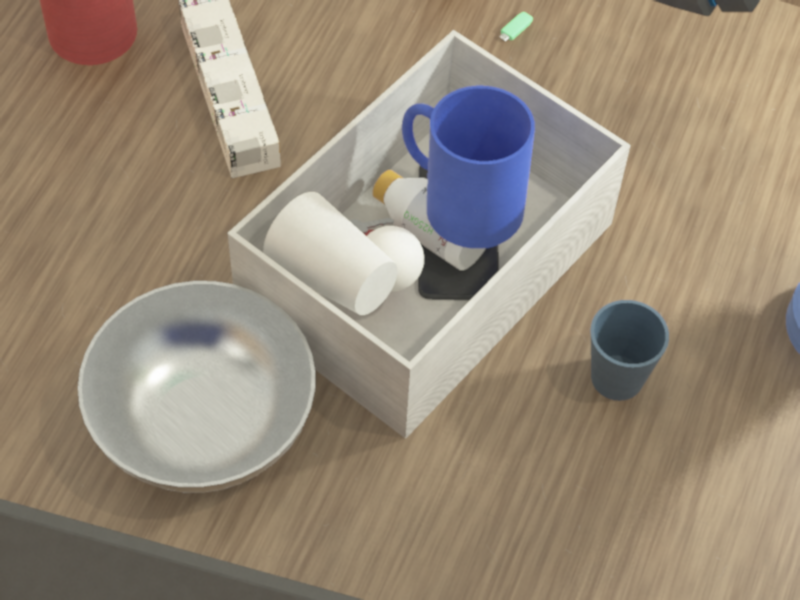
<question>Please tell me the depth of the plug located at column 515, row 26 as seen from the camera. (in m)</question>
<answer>The camera is 1.66 meters from the plug located at column 515, row 26.</answer>
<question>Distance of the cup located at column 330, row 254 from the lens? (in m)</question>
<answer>Its depth is about 1.35 meters.</answer>
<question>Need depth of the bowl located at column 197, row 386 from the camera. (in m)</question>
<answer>It's roughly 1.44 meters from the lens.</answer>
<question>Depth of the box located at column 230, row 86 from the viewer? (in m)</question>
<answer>I'd say 1.57 meters.</answer>
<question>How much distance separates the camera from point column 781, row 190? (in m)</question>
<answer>The depth is 1.57 meters.</answer>
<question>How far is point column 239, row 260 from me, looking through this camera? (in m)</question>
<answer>1.40 meters or so.</answer>
